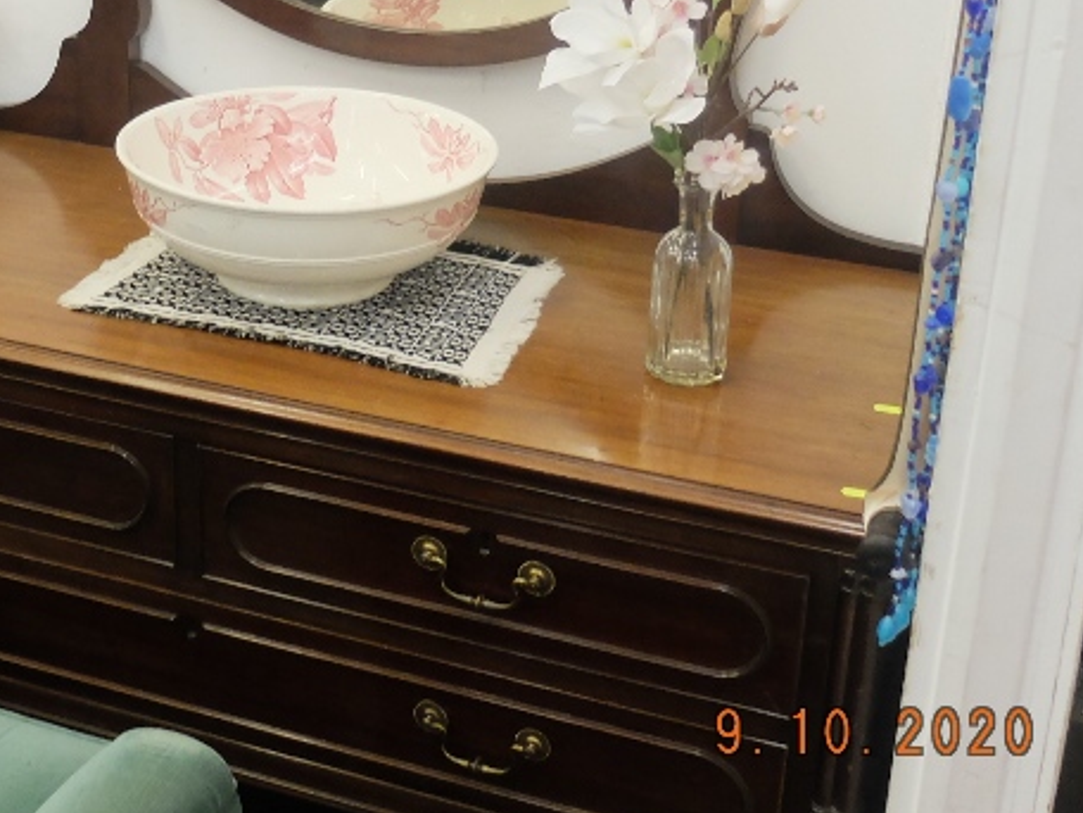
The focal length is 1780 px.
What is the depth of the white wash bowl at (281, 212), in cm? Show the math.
Endpoints: (115, 158), (498, 158)
Actual size ~ 39.3 cm
Size in the image = 498 - 115 = 383 px
Distance = focal length * actual size / size in the image = 1780 * 39.3 / 383 = 182.6 cm
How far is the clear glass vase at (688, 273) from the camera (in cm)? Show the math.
Endpoints: (698, 183), (683, 387)
Actual size ~ 17.7 cm
Size in the image = sqrt((698 - 683)**2 + (387 - 183)**2) = 205 px
Distance = focal length * actual size / size in the image = 1780 * 17.7 / 205 = 153.7 cm
